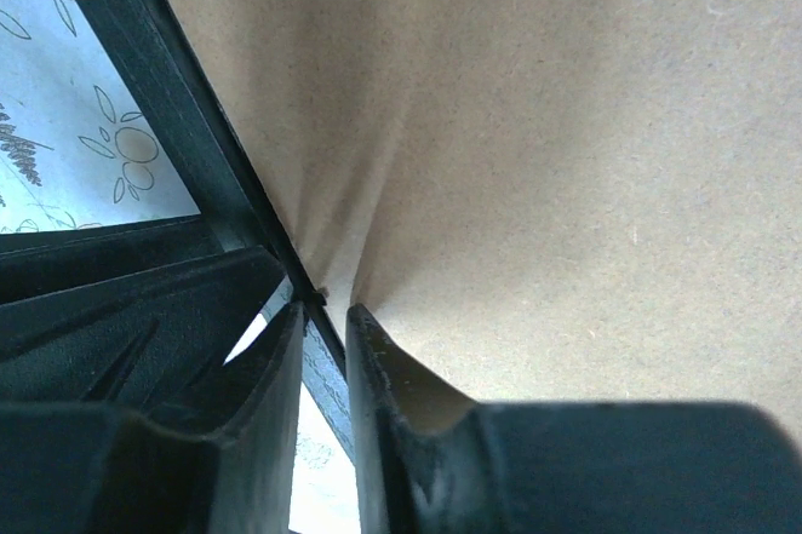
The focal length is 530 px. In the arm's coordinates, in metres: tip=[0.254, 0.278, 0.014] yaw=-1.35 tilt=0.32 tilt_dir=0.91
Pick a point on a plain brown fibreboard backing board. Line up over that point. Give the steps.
Plain brown fibreboard backing board: at (534, 125)
Spot straight below the gripper: (327, 303)
Gap right in the image ≈ 0.046 m
Gap up in the image ≈ 0.059 m
Image right, in the arm's axes = (cos(yaw), sin(yaw)) = (cos(-1.35), sin(-1.35)) = (0.219, -0.976)
Image up, in the arm's axes = (-sin(yaw), cos(yaw)) = (0.976, 0.219)
Move = gap right · image right + gap up · image up = 0.046 · (0.219, -0.976) + 0.059 · (0.976, 0.219) = (0.068, -0.032) m
Target = tip + move = (0.254, 0.278) + (0.068, -0.032) = (0.322, 0.246) m
Distance to move = √(0.068² + (-0.032)²) = 0.075 m
Lined up already (within 0.02 m)? 0.075 ≥ 0.02, so no
